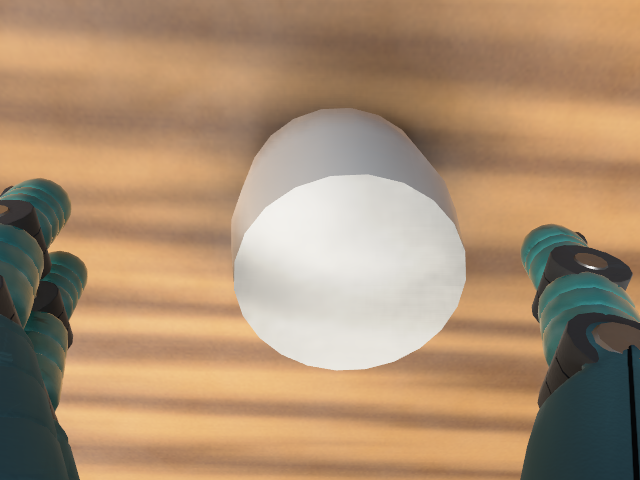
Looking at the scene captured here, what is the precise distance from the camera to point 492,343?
0.230 metres

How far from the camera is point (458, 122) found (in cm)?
17.4

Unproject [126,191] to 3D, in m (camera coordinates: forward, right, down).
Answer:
(0.185, -0.085, -0.021)

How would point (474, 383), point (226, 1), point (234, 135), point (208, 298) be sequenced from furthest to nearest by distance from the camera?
point (474, 383), point (208, 298), point (234, 135), point (226, 1)

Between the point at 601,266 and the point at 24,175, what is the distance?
21.3 cm

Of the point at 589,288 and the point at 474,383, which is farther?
the point at 474,383

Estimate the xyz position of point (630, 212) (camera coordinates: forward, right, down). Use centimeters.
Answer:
(19.5, 14.3, -1.3)

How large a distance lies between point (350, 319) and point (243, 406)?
16.1 centimetres

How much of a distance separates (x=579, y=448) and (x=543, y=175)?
152 millimetres

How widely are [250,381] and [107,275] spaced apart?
96 mm

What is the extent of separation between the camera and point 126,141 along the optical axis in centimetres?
17.5

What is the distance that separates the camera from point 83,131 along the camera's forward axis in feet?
0.566

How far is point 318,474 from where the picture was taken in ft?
0.919

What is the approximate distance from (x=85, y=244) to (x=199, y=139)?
77 millimetres

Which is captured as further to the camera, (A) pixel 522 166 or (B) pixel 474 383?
(B) pixel 474 383

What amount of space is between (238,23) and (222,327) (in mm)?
143

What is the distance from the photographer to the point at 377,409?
9.93 inches

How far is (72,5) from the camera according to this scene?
0.497ft

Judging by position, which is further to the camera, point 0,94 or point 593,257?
point 0,94

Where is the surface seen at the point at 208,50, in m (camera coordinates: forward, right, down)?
(0.159, -0.042, -0.072)

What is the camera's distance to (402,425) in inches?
10.21

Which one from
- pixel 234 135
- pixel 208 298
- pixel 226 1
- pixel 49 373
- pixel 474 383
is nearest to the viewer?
pixel 49 373

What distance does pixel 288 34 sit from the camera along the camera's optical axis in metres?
0.157
